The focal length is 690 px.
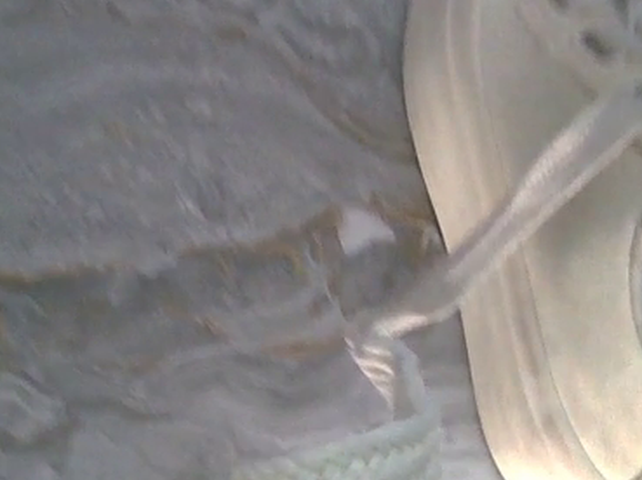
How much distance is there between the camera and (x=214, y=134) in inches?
10.08

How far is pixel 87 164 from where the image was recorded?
0.240 metres

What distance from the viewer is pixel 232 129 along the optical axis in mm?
258

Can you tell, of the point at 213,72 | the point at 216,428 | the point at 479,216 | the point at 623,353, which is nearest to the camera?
the point at 623,353

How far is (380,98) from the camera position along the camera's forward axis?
10.98 inches

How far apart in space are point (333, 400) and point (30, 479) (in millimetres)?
103

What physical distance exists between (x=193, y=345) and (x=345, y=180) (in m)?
0.086

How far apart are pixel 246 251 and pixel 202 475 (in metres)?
0.079

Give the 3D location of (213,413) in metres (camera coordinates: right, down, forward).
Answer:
(-0.036, 0.058, 0.224)

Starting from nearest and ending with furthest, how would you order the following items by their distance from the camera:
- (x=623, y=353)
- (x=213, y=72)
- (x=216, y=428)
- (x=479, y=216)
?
(x=623, y=353)
(x=216, y=428)
(x=479, y=216)
(x=213, y=72)

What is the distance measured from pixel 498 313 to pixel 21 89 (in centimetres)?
18.4

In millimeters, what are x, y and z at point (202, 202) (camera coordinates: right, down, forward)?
(-43, -13, 246)

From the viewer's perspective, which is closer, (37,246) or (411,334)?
(37,246)

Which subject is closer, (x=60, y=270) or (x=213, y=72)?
(x=60, y=270)

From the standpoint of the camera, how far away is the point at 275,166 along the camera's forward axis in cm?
25.8

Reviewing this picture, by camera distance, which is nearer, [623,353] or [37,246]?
[623,353]

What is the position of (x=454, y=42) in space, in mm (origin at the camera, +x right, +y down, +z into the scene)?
(46, -69, 250)

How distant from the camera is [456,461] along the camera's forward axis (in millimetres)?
240

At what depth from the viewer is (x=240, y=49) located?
0.885ft

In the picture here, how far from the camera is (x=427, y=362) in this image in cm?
24.9

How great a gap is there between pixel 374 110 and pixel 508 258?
0.299 feet

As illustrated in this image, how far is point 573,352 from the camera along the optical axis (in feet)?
0.675

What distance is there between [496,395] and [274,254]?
0.092m
